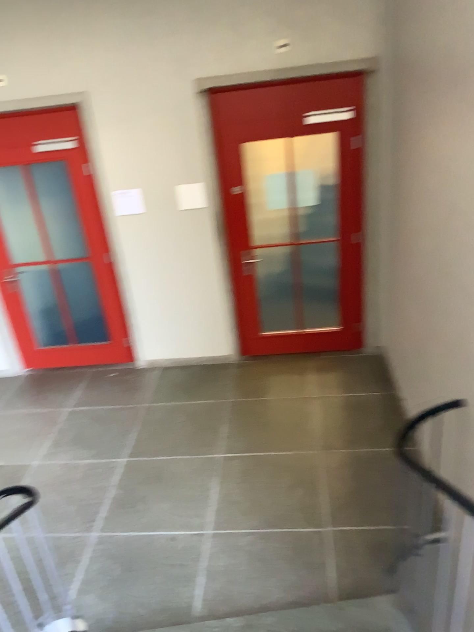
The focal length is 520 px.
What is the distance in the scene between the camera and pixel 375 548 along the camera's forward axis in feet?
9.72

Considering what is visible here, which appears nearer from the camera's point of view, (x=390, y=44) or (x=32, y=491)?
(x=32, y=491)

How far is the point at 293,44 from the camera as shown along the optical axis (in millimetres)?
3801

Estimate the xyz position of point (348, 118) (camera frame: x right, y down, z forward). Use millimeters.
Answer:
(850, -1509, 4043)

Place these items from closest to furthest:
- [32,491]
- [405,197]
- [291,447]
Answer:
[32,491] < [405,197] < [291,447]

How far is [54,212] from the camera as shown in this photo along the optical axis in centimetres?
459

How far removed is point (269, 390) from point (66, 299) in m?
2.06

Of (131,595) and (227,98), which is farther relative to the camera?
(227,98)

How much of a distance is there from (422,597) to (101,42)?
421 cm

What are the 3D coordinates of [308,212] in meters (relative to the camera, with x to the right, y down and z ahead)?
(0.60, -0.86, 4.43)

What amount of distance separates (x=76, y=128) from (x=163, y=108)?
0.75m

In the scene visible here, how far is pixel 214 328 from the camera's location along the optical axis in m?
4.90

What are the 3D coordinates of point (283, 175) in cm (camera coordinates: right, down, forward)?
(38, -114, 431)

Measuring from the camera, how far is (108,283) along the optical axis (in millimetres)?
4785

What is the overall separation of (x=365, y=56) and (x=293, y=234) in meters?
1.46

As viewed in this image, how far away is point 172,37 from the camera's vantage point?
3.84 m

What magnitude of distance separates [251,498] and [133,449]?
1.07 meters

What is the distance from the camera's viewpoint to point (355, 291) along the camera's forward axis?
468 cm

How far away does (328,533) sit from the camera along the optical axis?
10.1 ft

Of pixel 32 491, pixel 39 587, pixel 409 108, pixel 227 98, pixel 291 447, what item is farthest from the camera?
pixel 227 98

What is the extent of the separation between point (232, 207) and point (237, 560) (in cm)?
271

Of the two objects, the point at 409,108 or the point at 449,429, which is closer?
the point at 449,429

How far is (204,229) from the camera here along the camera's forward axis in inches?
176
